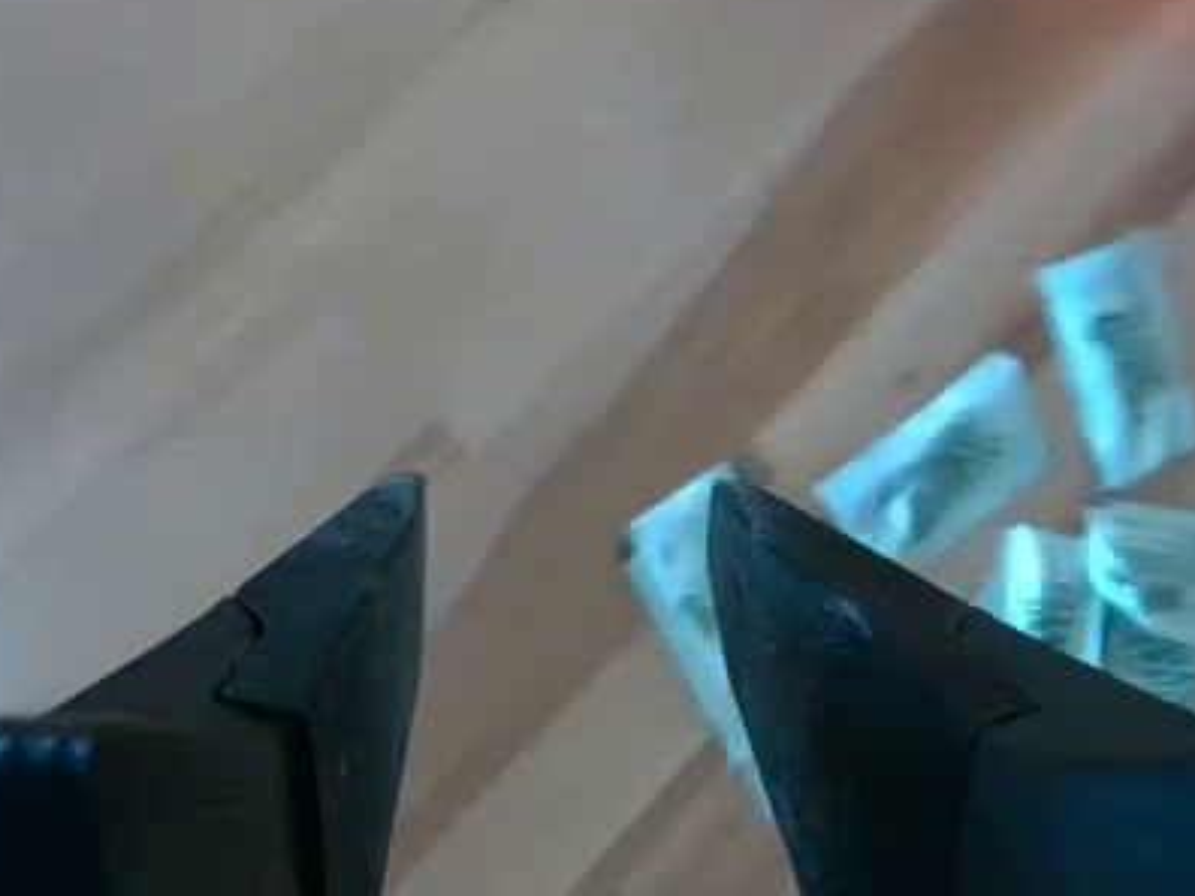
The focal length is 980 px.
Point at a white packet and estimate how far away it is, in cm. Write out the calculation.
Pixel: (1105, 297)
Edges: (1095, 249), (1154, 468)
Span in the image = √((1154 - 1095)² + (468 - 249)²) = 227 px
Actual span ≈ 6.0 cm
Depth = focal length × actual span / span in the image = 980 × 6.0 / 227 = 25.9 cm
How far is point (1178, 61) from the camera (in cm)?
25.4
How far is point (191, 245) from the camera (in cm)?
19.1
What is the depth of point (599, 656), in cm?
21.7
